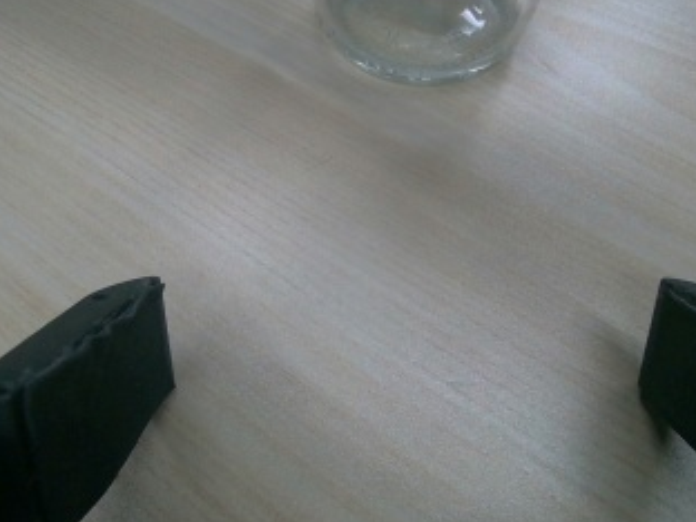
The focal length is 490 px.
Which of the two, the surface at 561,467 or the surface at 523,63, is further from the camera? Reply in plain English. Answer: My answer is the surface at 523,63.
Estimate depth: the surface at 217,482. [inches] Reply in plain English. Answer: That's 3.6 in.
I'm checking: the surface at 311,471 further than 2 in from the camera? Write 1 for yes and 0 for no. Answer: 1
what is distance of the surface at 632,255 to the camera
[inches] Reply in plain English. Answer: 4.3 in, roughly.
